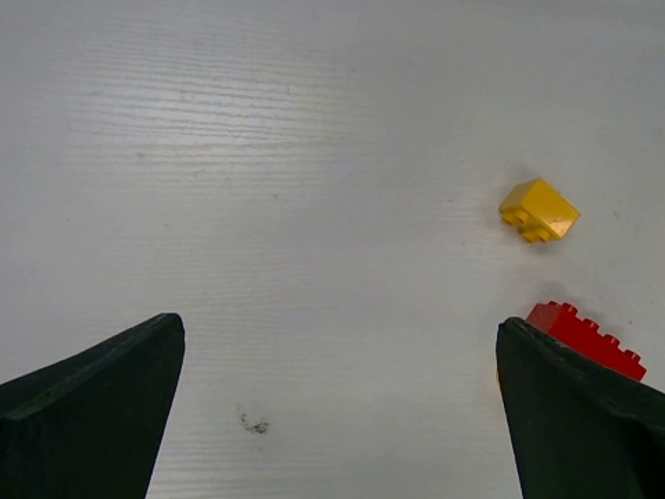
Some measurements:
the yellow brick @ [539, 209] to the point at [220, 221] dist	17.5 centimeters
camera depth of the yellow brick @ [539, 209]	29.0 centimeters
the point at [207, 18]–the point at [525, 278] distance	23.6 centimeters
